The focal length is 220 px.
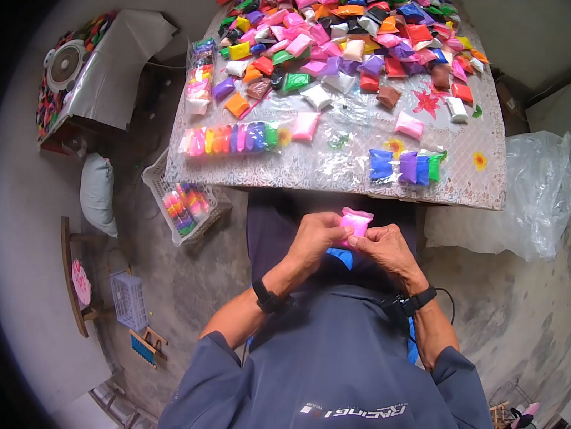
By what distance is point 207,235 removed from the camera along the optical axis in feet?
3.895

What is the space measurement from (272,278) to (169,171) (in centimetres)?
42.5

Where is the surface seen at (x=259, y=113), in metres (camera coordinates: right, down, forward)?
(-0.067, -0.236, 0.481)

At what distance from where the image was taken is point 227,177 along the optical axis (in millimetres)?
501

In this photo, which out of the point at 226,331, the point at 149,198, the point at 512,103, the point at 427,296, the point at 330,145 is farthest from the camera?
the point at 149,198

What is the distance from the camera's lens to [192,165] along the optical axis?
0.526 meters

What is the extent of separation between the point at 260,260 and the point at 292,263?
178 millimetres

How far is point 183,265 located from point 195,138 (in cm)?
99.2

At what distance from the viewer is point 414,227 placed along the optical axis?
939mm

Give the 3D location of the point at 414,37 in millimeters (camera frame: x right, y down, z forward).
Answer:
(280, -424, 324)

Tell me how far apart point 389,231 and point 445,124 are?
30.9 centimetres

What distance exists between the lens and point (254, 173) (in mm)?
485

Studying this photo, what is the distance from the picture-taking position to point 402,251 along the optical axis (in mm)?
314

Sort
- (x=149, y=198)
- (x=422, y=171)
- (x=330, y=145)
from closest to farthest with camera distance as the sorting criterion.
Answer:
(x=422, y=171) < (x=330, y=145) < (x=149, y=198)

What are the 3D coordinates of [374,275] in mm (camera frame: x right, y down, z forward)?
(205, 145, 473)

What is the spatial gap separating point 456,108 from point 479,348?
1555 mm

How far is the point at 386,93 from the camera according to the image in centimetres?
39.3

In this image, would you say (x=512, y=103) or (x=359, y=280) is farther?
(x=512, y=103)

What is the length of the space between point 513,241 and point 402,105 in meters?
0.564

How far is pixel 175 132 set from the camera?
539 mm

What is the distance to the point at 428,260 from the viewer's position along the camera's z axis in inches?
36.59

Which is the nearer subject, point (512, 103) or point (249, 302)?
point (249, 302)
